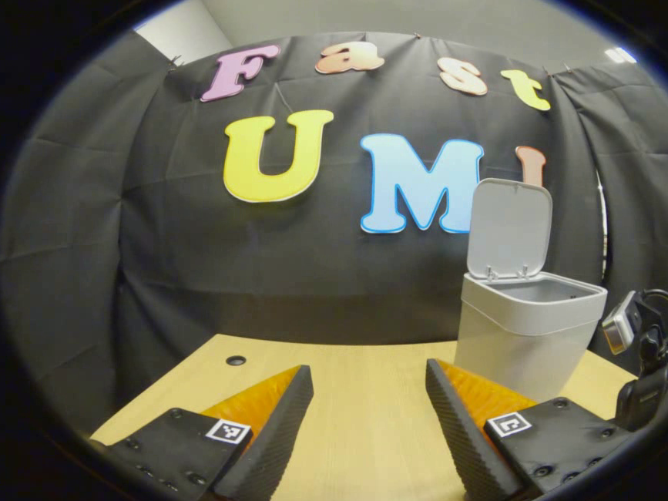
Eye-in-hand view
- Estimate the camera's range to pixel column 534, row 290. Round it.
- Estimated at 38 centimeters.
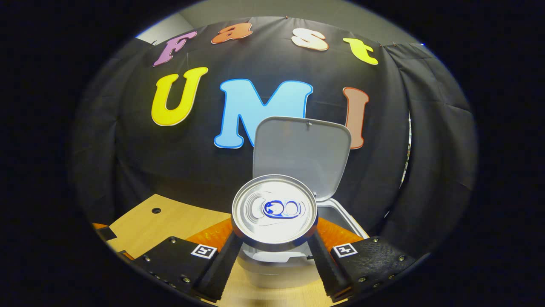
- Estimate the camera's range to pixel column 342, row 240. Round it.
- Estimated at 8 centimeters.
